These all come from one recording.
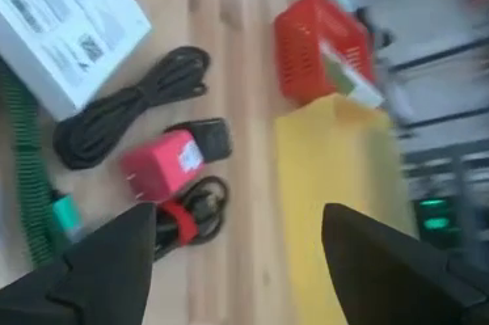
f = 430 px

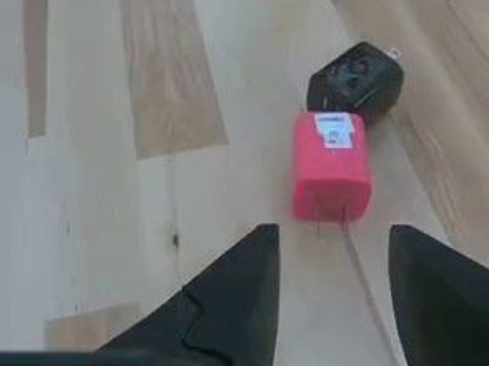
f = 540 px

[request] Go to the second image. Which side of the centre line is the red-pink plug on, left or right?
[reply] Right
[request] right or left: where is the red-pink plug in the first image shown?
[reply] Left
